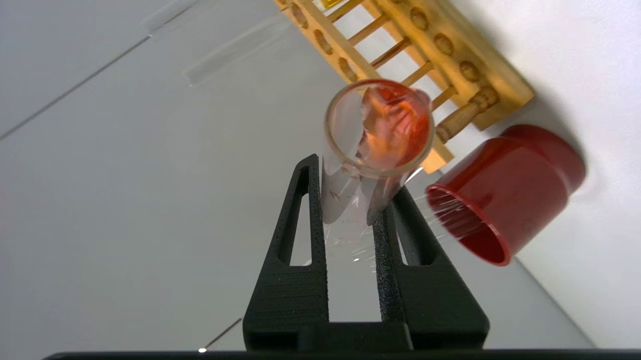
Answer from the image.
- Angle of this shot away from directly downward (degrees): 84
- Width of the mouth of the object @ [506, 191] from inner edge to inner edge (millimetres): 74
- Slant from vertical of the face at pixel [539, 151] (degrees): 5
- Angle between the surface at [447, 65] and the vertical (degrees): 88
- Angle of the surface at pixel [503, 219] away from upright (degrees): 8
